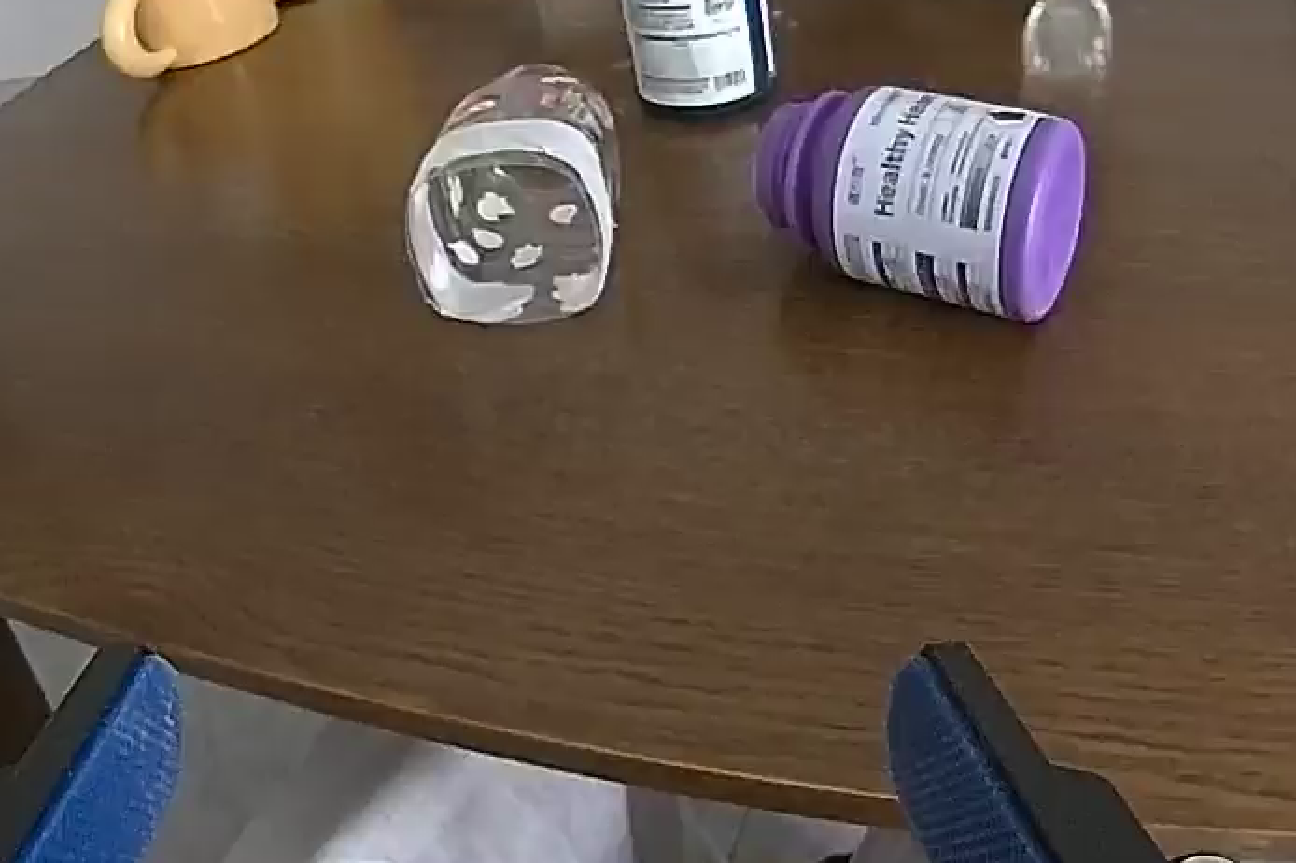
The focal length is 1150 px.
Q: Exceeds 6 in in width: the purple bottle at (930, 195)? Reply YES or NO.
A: NO.
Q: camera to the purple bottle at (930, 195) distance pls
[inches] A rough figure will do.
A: About 13 in from the camera.
